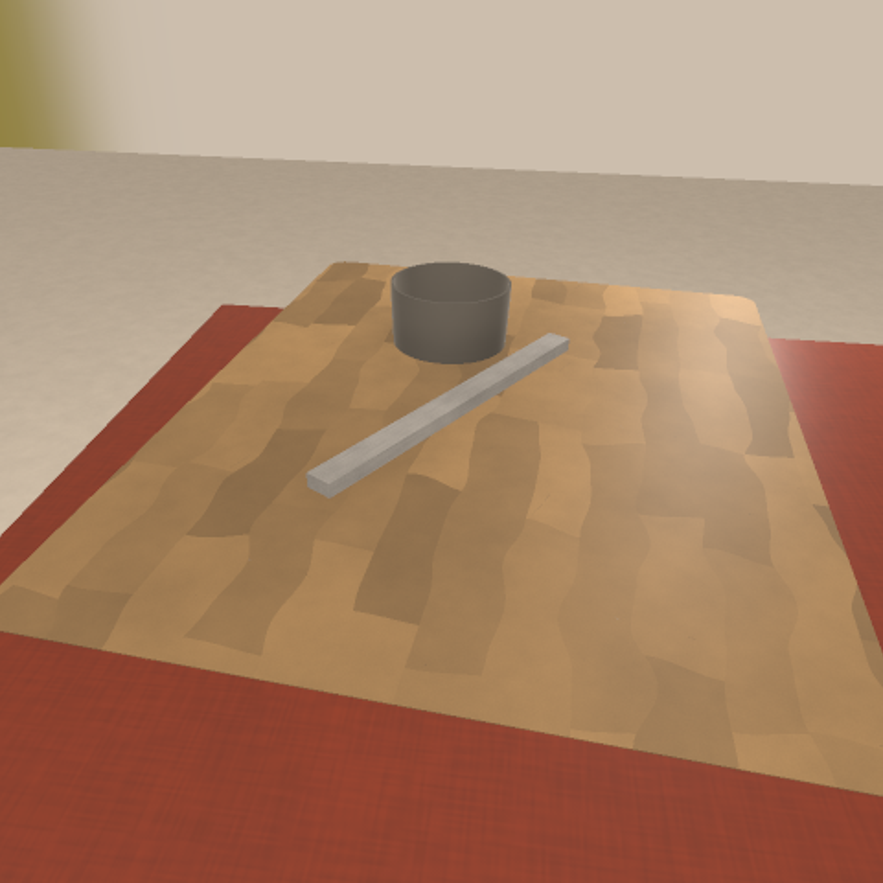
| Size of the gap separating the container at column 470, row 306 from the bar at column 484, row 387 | 2.1 centimeters |
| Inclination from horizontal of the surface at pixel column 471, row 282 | 88 degrees |
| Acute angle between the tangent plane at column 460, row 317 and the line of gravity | 1 degree |
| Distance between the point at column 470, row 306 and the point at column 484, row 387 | 7.2 centimeters |
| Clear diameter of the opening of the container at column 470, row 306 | 9.5 centimeters |
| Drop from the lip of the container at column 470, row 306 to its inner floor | 5.0 centimeters |
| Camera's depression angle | 31 degrees |
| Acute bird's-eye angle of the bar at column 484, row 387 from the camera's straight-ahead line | 38 degrees |
